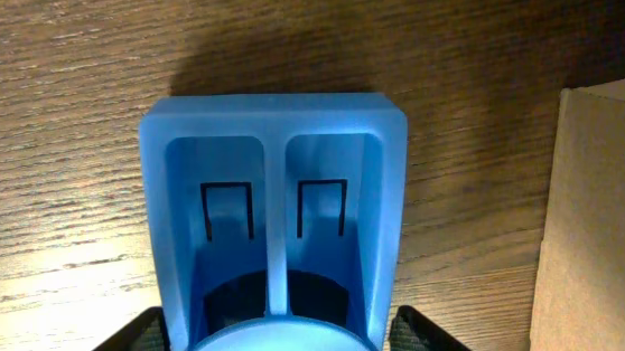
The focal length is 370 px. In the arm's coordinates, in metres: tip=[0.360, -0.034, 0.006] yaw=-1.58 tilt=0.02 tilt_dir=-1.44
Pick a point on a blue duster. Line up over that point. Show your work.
Blue duster: at (274, 217)
Spot straight below the gripper: (281, 324)
Gap right in the picture: about -0.001 m
Gap up in the picture: about 0.036 m
Picture right, in the arm's axes = (cos(yaw), sin(yaw)) = (cos(-1.58), sin(-1.58)) = (-0.009, -1.000)
Picture up, in the arm's axes = (-sin(yaw), cos(yaw)) = (1.000, -0.009)
Move = gap right * picture right + gap up * picture up = -0.001 * (-0.009, -1.000) + 0.036 * (1.000, -0.009) = (0.036, 0.001) m
Target = tip + move = (0.360, -0.034) + (0.036, 0.001) = (0.396, -0.033) m
Distance to move = sqrt(0.036^2 + 0.001^2) = 0.036 m
Already lined up (within 0.02 m)? 0.036 >= 0.02, so no
